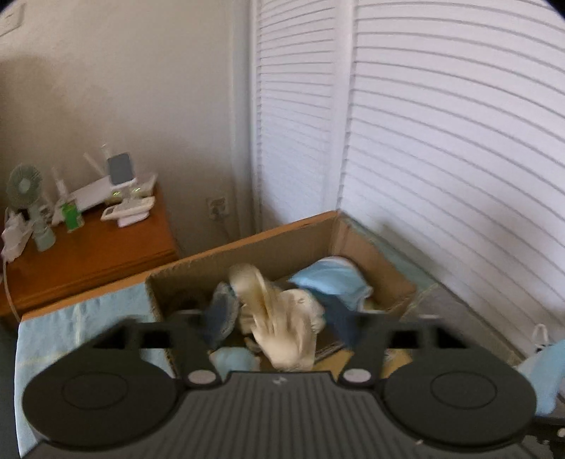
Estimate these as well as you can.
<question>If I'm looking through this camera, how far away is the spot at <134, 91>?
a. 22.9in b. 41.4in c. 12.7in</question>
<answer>a</answer>
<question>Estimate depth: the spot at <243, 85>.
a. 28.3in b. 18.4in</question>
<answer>a</answer>
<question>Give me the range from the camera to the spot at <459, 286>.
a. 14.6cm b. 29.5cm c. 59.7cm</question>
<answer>b</answer>
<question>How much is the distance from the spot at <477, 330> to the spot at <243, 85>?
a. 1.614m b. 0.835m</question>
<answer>b</answer>
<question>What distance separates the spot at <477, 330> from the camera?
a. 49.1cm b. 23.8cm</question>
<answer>b</answer>
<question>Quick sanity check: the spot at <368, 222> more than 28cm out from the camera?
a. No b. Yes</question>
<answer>b</answer>
